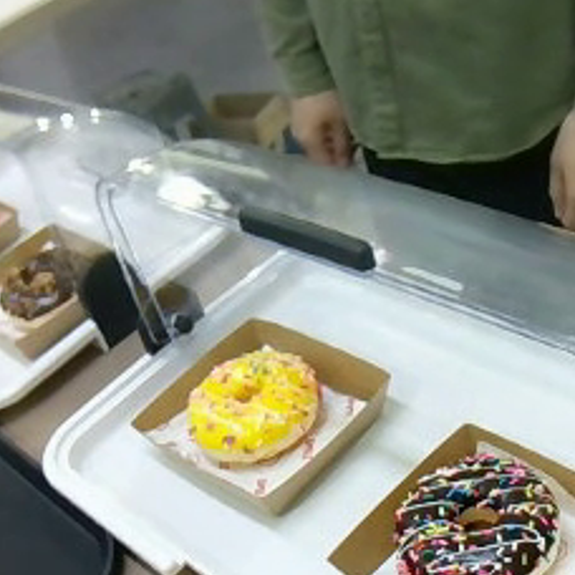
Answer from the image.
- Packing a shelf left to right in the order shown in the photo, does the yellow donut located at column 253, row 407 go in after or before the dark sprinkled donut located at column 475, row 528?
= before
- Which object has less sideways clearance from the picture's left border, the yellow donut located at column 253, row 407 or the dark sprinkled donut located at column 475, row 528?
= the yellow donut
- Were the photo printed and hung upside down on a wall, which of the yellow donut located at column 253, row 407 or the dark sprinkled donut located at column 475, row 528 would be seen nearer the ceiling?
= the dark sprinkled donut
